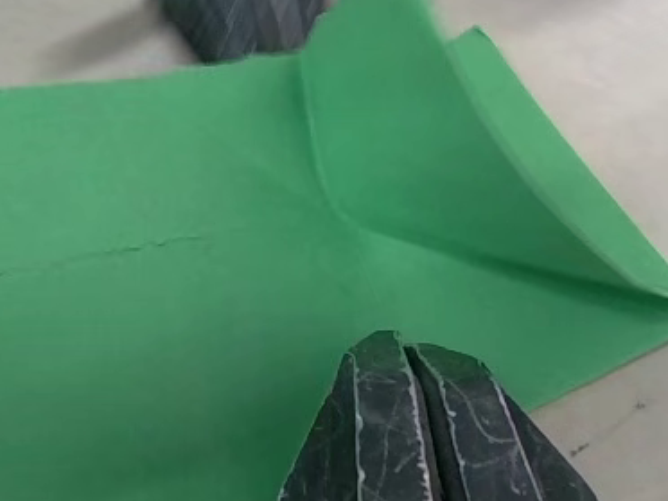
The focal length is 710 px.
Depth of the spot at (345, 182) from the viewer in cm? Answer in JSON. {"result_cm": 12.8}
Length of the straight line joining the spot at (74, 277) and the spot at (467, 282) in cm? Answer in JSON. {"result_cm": 6.5}
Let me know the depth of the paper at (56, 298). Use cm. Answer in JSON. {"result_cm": 11.4}
